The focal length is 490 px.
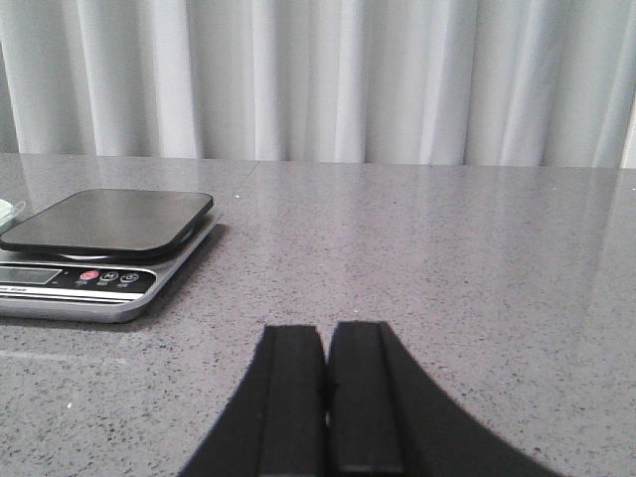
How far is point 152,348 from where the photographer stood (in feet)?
1.001

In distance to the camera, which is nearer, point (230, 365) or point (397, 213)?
point (230, 365)

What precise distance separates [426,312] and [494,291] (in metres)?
0.069

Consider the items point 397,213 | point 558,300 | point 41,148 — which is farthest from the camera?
point 41,148

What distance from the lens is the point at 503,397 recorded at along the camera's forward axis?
27.0 cm

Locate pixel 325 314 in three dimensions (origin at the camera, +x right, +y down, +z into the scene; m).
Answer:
(0.007, 0.062, 0.346)

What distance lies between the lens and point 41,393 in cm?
26.6

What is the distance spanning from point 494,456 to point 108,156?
2.682 feet

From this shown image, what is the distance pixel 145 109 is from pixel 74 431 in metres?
0.677

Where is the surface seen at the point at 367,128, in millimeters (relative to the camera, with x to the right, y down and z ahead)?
(84, -158, 787)

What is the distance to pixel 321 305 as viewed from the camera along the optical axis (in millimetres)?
357

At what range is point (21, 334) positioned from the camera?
1.043 feet

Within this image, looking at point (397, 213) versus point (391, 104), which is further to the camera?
point (391, 104)

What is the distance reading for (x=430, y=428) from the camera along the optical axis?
7.0 centimetres

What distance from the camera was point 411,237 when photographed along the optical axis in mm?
489

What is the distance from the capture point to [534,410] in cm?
26.1

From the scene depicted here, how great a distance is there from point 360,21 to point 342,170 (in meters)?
0.216

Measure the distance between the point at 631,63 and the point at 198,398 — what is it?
774 millimetres

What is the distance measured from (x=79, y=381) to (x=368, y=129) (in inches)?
23.90

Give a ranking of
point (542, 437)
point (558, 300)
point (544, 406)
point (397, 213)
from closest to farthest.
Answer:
point (542, 437) → point (544, 406) → point (558, 300) → point (397, 213)

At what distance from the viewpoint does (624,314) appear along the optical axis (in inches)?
14.02

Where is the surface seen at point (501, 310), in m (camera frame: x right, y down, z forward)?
(0.135, 0.061, 0.357)

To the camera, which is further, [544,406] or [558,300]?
[558,300]
